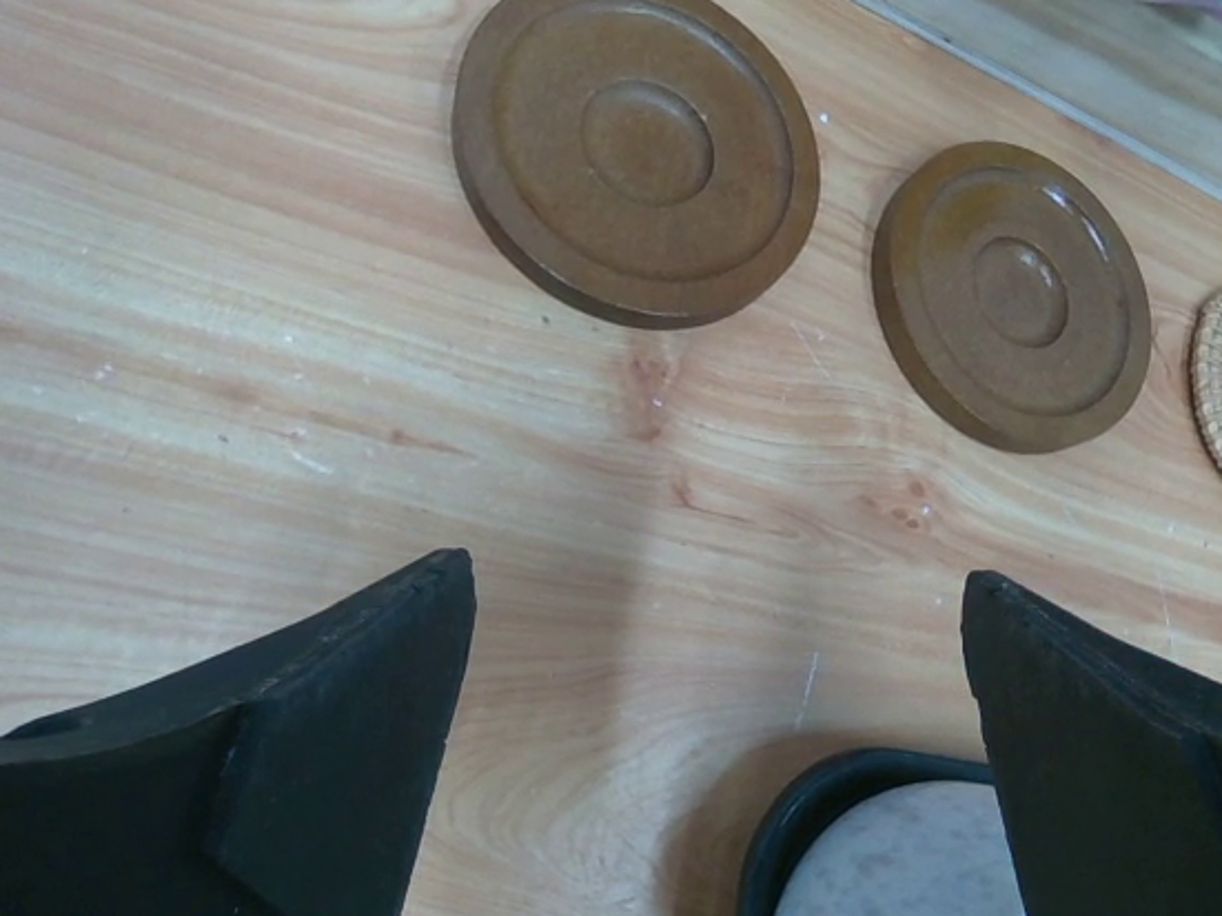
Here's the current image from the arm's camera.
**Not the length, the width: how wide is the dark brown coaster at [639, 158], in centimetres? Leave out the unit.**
11

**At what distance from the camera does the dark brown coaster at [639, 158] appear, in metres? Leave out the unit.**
0.25

